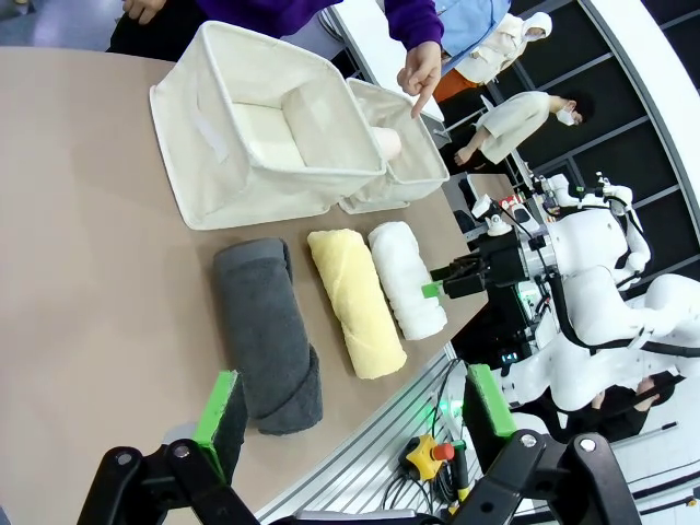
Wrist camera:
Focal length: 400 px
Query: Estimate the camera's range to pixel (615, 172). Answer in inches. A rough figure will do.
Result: 140 inches
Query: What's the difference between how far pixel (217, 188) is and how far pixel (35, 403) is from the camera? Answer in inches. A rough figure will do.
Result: 7 inches
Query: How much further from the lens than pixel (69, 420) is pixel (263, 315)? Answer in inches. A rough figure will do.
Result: 5 inches
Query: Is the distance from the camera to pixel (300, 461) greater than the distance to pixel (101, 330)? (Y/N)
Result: Y
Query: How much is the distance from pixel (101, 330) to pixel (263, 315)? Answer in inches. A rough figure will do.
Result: 6 inches
